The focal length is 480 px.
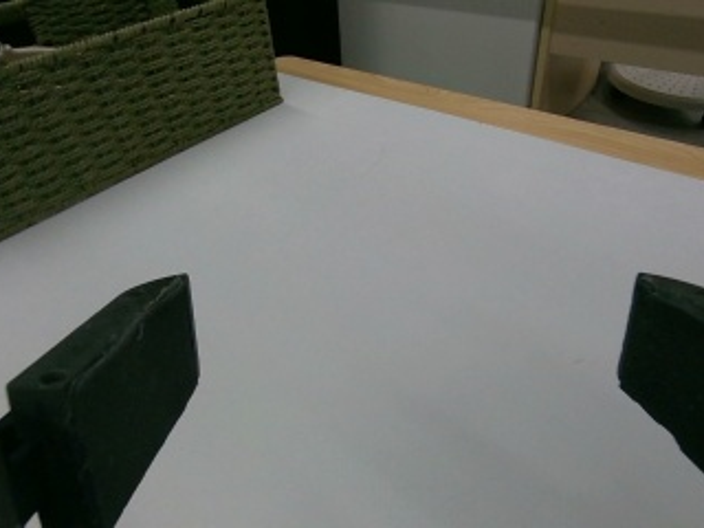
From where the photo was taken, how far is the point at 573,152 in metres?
0.408

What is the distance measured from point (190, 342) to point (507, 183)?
1.116 feet

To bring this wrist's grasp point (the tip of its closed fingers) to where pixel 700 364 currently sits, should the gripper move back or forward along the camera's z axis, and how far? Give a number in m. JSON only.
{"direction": "back", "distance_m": 0.036}

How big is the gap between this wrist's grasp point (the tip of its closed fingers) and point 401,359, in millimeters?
162

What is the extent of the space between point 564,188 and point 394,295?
0.573 feet

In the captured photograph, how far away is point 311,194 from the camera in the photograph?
403mm

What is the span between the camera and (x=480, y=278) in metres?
0.307

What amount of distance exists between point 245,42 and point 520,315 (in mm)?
389

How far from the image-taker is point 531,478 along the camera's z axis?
209mm

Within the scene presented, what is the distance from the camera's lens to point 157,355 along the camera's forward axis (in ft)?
0.263

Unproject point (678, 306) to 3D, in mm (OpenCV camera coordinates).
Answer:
(55, 7, 79)

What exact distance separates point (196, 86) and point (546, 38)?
1235 millimetres

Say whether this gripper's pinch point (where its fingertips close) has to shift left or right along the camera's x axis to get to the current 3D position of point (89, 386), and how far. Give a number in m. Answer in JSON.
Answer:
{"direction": "left", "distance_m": 0.046}

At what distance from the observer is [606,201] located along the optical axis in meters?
0.352

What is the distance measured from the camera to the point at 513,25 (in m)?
1.370

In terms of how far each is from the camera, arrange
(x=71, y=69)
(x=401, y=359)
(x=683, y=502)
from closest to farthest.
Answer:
(x=683, y=502) → (x=401, y=359) → (x=71, y=69)

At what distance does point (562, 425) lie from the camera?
0.226m

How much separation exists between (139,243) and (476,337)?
26.5 cm

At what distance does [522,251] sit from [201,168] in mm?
303

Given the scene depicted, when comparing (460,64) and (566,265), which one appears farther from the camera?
(460,64)

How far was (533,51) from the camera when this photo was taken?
1374 mm

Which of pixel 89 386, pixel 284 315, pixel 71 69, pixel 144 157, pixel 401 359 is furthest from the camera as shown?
pixel 144 157

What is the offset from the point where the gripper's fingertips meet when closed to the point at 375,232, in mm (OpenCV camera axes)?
(5, -30, 243)

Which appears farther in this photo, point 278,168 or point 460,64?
point 460,64

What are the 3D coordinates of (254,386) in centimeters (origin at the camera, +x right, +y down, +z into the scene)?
(-5.4, 6.7, 26.4)

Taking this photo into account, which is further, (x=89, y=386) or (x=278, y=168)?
(x=278, y=168)

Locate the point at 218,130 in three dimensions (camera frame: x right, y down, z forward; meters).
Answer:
(-0.140, -0.140, 0.505)
